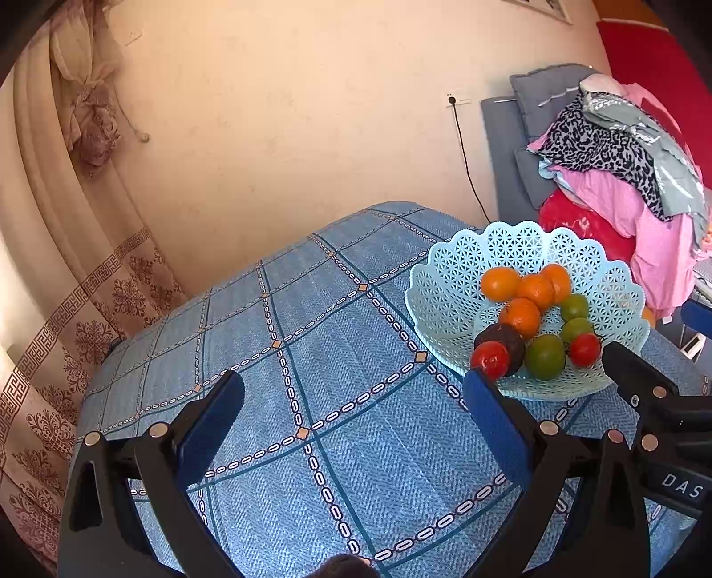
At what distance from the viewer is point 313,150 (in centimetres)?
100.1

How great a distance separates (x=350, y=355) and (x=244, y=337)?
161 millimetres

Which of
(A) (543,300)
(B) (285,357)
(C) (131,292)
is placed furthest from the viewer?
(C) (131,292)

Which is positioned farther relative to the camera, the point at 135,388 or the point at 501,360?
the point at 135,388

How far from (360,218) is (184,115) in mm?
889

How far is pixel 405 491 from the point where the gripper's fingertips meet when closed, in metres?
0.113

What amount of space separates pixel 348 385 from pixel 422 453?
9.6cm

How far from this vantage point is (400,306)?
0.974 feet

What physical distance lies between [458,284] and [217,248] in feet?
3.480

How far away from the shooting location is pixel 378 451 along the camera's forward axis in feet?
0.603

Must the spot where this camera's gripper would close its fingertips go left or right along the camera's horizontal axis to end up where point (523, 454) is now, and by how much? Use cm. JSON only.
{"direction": "right", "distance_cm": 4.8}

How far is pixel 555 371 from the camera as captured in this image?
0.154m

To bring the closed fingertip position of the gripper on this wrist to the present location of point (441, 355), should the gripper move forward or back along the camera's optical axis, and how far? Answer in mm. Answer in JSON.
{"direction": "forward", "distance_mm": 32}

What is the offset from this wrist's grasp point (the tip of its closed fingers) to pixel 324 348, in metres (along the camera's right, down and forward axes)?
(-0.030, 0.024, 0.157)

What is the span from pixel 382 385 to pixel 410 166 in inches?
45.90

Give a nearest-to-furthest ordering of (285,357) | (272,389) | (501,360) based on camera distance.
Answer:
(501,360) < (272,389) < (285,357)

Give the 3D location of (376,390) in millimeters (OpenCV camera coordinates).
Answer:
(20, 84, 228)

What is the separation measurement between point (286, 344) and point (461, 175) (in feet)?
4.313

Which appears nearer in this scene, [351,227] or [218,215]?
[351,227]

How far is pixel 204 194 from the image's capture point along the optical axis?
93.3 cm

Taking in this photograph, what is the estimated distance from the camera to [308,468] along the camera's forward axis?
0.614ft

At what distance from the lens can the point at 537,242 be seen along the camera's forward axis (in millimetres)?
246

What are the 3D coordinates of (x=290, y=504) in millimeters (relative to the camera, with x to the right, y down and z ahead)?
(-49, 165, 163)

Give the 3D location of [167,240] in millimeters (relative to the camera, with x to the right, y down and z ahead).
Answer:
(-790, -226, 953)

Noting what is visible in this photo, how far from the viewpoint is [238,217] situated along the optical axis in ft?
3.376

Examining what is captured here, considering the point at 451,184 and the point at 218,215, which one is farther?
the point at 451,184

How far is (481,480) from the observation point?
0.138m
